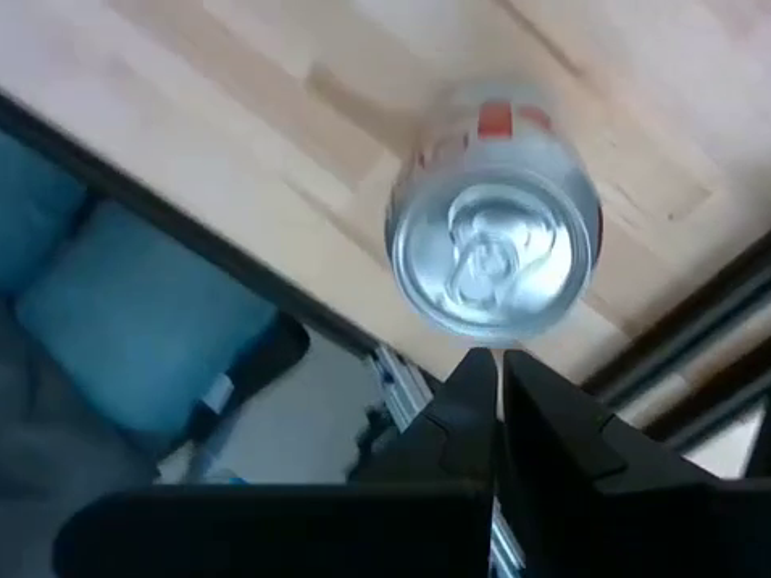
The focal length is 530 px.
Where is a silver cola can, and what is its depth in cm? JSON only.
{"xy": [495, 207], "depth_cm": 14.5}
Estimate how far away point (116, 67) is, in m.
0.249
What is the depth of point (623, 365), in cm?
30.8
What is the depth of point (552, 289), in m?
0.154
